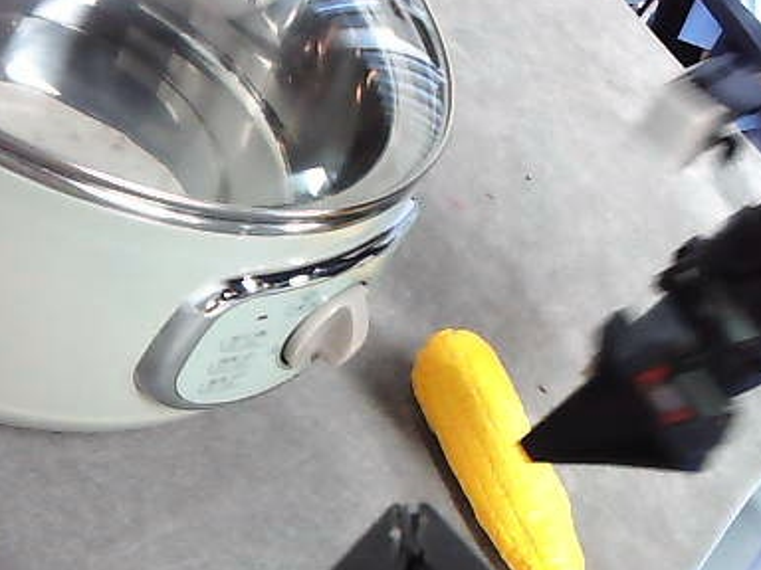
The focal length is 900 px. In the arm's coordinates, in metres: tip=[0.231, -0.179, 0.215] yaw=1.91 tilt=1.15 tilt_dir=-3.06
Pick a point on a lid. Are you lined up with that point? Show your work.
Lid: pixel (80, 26)
Spot straight below the gripper: below the picture
Error right in the picture: about -0.083 m
Error up in the picture: about 0.308 m
Picture right, in the arm's axes = (cos(yaw), sin(yaw)) = (cos(1.91), sin(1.91)) = (-0.333, 0.943)
Picture up, in the arm's axes = (-sin(yaw), cos(yaw)) = (-0.943, -0.333)
Move = error right * picture right + error up * picture up = -0.083 * (-0.333, 0.943) + 0.308 * (-0.943, -0.333) = (-0.263, -0.181) m
Target = tip + move = (0.231, -0.179) + (-0.263, -0.181) = (-0.032, -0.360) m
Length of the move = sqrt((-0.263)^2 + (-0.181)^2) = 0.319 m
Lined up (within 0.02 m)? 0.319 >= 0.02, so no
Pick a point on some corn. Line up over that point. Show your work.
Corn: pixel (462, 386)
Spot straight below the gripper: below the picture
Error right in the picture: about 0.126 m
Error up in the picture: about 0.201 m
Picture right, in the arm's axes = (cos(yaw), sin(yaw)) = (cos(1.91), sin(1.91)) = (-0.333, 0.943)
Picture up, in the arm's axes = (-sin(yaw), cos(yaw)) = (-0.943, -0.333)
Move = error right * picture right + error up * picture up = 0.126 * (-0.333, 0.943) + 0.201 * (-0.943, -0.333) = (-0.232, 0.052) m
Target = tip + move = (0.231, -0.179) + (-0.232, 0.052) = (-0.001, -0.127) m
Length of the move = sqrt((-0.232)^2 + 0.052^2) = 0.238 m
Lined up before moving (within 0.02 m)? 0.238 >= 0.02, so no
